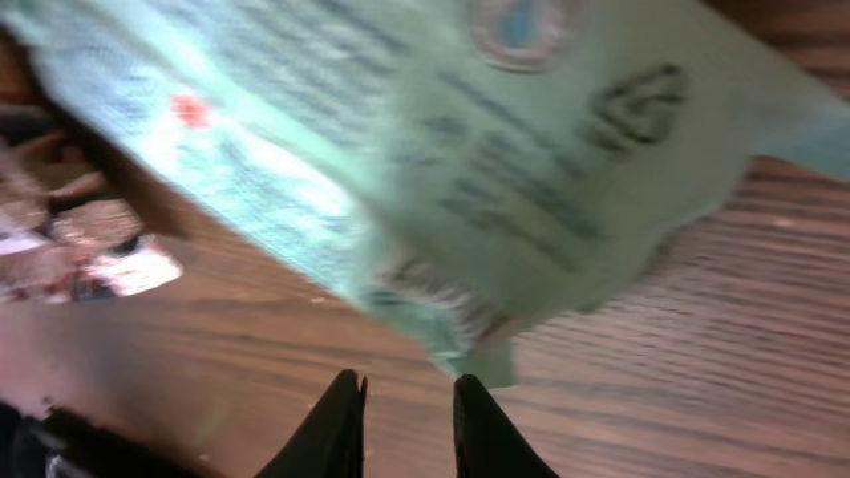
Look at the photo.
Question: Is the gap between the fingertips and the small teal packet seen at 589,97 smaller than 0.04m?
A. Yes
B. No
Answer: B

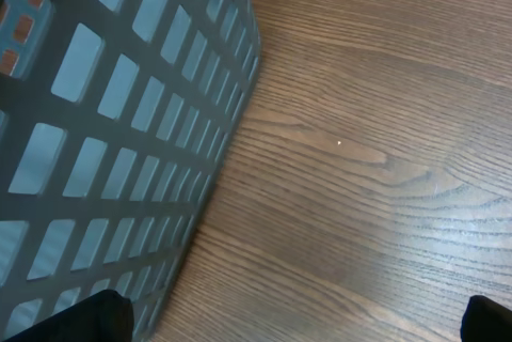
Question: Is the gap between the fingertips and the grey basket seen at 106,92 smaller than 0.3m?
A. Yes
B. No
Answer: A

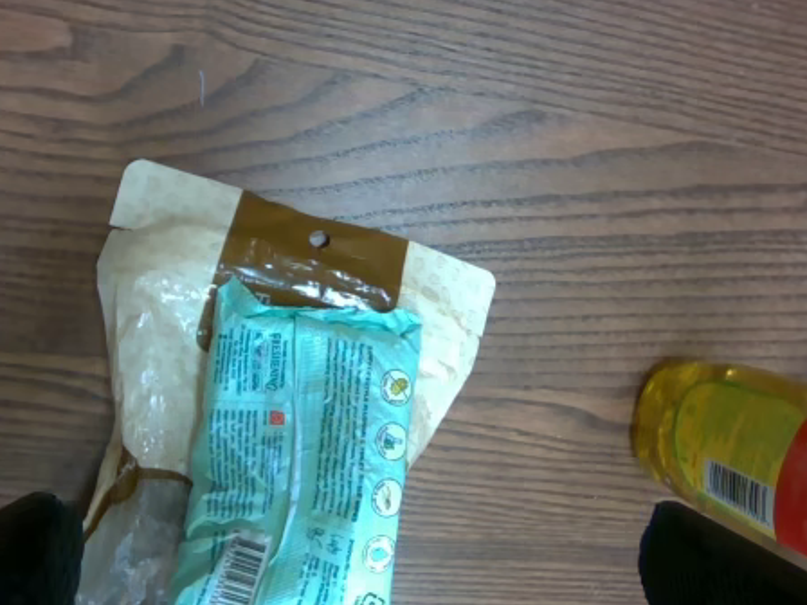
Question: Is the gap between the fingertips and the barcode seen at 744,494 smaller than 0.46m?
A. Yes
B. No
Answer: A

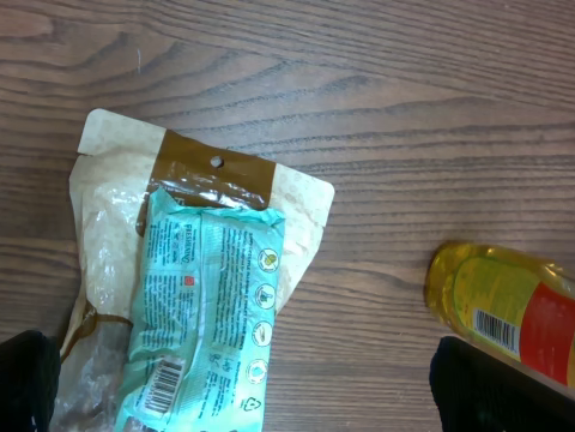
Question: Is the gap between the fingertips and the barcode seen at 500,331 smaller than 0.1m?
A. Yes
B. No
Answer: B

